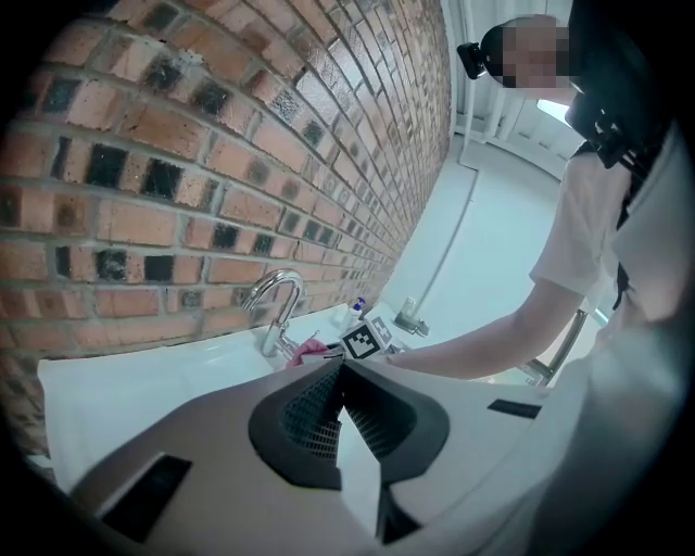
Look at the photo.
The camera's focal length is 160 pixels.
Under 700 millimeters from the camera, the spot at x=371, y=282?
No.
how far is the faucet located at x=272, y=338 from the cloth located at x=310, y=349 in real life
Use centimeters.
Somewhere around 10.8 centimeters.
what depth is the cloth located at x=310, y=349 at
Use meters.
Its depth is about 0.345 meters.
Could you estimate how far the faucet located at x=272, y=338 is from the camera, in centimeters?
About 37.4 centimeters.
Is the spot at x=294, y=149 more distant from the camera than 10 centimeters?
Yes.
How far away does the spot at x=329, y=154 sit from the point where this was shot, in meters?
It's about 0.314 meters away.
